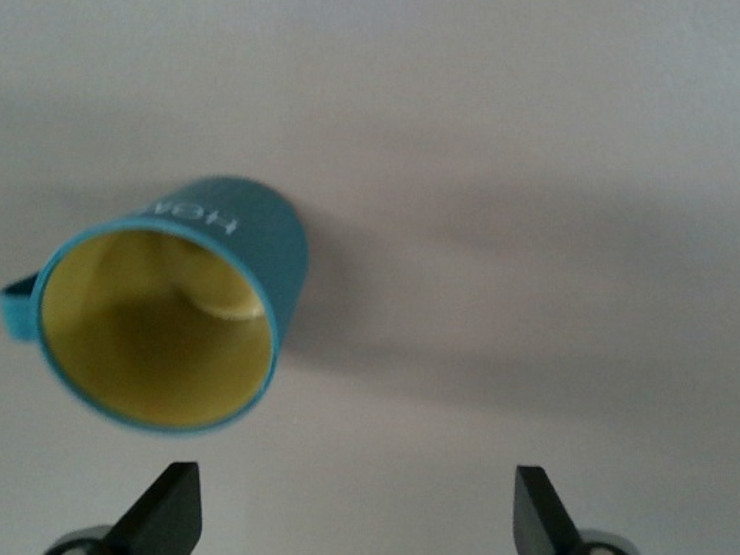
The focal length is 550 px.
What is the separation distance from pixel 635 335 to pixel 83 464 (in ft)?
1.05

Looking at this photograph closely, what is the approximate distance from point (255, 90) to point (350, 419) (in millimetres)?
178

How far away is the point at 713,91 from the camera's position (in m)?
0.24

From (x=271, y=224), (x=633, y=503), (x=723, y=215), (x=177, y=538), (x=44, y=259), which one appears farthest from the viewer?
(x=633, y=503)

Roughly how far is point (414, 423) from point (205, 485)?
0.13 meters

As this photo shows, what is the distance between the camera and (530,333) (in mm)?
286

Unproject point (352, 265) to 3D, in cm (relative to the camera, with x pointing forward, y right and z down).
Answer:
(27.8, -0.9, -0.6)

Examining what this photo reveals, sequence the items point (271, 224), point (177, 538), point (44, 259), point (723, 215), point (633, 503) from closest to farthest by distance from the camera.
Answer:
1. point (177, 538)
2. point (271, 224)
3. point (723, 215)
4. point (44, 259)
5. point (633, 503)

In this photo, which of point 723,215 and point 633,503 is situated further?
point 633,503

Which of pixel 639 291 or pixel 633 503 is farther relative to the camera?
pixel 633 503

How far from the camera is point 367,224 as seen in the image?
0.885 ft

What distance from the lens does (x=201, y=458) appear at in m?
0.32

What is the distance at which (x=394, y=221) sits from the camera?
0.27 metres

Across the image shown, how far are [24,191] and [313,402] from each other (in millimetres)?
178

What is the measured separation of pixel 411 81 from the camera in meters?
0.25

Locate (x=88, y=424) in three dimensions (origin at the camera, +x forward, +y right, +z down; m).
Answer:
(0.318, -0.159, 0.083)

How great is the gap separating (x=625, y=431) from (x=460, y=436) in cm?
9.4

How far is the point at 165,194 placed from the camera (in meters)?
0.27

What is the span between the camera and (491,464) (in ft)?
1.03

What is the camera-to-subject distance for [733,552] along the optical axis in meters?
0.33

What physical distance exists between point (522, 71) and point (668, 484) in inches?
9.91

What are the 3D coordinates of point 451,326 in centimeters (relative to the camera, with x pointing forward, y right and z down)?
(28.6, 4.3, 2.6)
